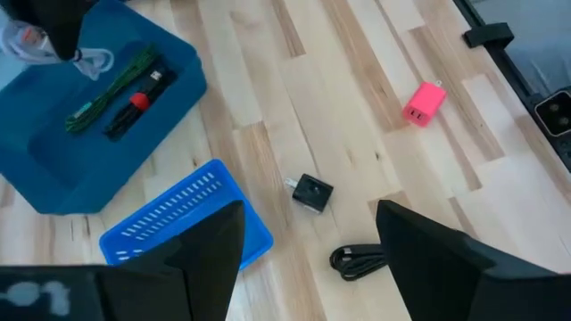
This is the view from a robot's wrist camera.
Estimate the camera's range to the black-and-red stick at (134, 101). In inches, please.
15 inches

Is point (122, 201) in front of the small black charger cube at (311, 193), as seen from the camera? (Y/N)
N

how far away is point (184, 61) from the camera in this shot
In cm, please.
39 centimeters

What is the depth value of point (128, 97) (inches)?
17 inches

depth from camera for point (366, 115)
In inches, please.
15 inches

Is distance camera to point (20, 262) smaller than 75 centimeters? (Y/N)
Y

